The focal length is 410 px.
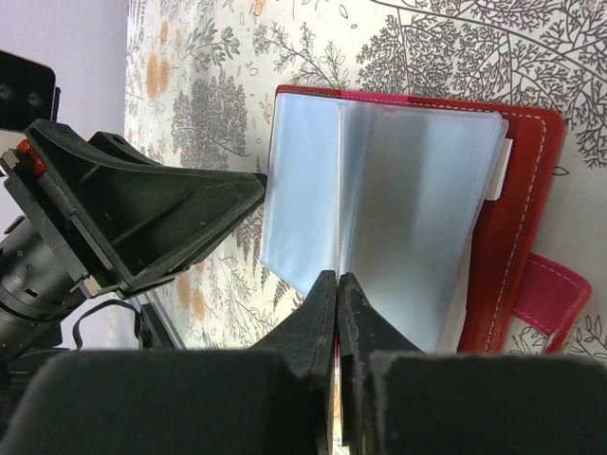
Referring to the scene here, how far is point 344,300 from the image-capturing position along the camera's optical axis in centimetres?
11.2

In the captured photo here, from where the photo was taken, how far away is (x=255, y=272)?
27.3 cm

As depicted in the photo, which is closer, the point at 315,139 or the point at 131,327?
the point at 315,139

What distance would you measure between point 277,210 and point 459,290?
0.374 feet

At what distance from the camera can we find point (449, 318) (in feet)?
0.445

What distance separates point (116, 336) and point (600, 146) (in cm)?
67.9

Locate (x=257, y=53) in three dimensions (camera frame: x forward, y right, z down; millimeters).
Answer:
(254, -27, -106)

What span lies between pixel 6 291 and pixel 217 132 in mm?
162

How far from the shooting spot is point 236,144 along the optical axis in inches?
11.20

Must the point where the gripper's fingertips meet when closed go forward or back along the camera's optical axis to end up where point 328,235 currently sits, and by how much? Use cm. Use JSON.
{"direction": "forward", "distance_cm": 3.9}

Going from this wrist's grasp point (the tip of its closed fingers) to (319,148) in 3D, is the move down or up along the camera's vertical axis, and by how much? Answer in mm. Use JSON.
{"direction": "up", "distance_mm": 56}

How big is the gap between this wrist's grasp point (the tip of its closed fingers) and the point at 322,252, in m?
0.044

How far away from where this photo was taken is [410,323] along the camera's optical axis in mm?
148

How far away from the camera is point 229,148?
292mm

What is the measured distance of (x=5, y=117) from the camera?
243 millimetres

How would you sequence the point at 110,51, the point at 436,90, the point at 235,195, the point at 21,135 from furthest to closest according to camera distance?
the point at 110,51 > the point at 21,135 > the point at 235,195 > the point at 436,90

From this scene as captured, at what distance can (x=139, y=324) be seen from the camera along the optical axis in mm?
500

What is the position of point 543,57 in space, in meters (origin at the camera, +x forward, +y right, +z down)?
(0.114, 0.070, -0.050)

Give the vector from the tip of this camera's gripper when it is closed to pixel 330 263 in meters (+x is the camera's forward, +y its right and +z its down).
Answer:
(0.038, 0.000, -0.003)

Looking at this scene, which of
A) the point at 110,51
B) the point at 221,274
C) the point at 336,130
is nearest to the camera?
the point at 336,130

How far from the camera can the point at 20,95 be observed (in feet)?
0.814

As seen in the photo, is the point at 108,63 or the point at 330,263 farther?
the point at 108,63

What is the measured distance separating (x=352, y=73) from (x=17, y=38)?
1.631ft

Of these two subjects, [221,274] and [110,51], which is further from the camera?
[110,51]

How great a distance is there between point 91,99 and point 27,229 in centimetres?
38.9

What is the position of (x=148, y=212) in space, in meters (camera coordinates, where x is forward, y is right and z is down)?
(0.224, -0.081, -0.008)

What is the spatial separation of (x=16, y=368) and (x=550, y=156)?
403 millimetres
